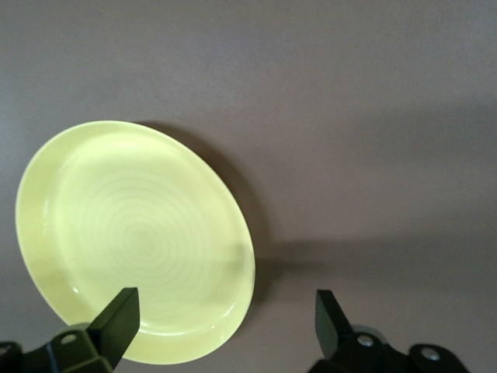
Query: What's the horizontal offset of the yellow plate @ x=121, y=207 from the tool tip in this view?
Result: My estimate is 8.2 centimeters to the left.
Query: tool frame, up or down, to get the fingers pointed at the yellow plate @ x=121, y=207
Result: You'd move up.
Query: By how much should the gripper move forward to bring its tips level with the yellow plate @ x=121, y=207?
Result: 5.9 centimeters ahead.
